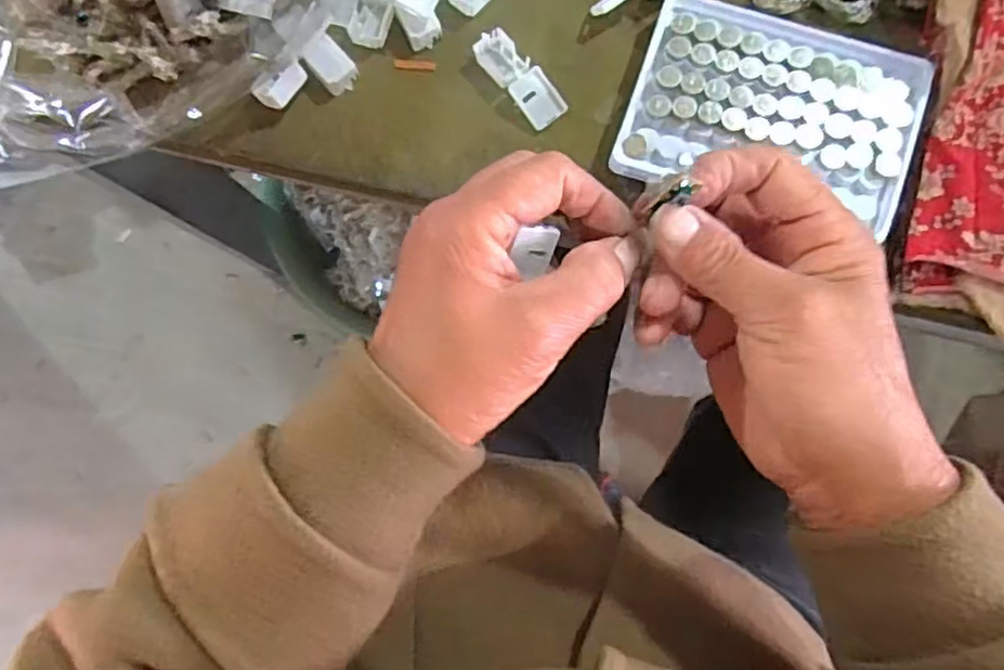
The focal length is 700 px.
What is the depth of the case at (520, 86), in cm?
35.3
